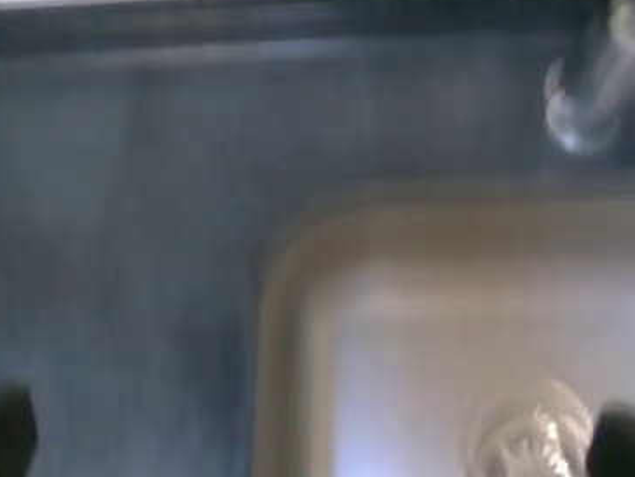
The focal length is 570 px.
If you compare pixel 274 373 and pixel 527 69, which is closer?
pixel 274 373

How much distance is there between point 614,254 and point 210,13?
0.318 m

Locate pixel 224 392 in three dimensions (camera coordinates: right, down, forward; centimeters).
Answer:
(-5.5, 9.1, 34.1)

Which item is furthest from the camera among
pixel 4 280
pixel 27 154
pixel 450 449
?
pixel 27 154

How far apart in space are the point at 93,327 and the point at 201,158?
13.2 cm

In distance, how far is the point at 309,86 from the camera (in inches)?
16.10

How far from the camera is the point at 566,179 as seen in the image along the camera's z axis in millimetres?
379

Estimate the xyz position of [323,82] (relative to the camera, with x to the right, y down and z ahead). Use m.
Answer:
(0.004, -0.112, 0.409)

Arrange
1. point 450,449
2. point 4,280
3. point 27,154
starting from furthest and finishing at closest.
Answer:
1. point 27,154
2. point 4,280
3. point 450,449

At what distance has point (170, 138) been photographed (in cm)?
39.9

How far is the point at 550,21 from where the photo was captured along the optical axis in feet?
1.364

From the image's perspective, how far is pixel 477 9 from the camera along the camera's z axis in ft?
1.334

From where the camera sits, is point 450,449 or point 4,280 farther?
point 4,280

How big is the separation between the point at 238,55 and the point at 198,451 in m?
0.274

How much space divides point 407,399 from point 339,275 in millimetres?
87

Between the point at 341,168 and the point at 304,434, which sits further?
the point at 341,168

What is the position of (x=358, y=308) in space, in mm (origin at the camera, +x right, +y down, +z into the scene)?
(26, 43, 360)

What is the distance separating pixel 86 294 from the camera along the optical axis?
1.199 ft

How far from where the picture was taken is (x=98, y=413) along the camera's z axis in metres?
0.342

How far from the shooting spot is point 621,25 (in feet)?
1.010

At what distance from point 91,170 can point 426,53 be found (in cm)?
25.3

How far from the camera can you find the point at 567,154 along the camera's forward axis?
384 millimetres
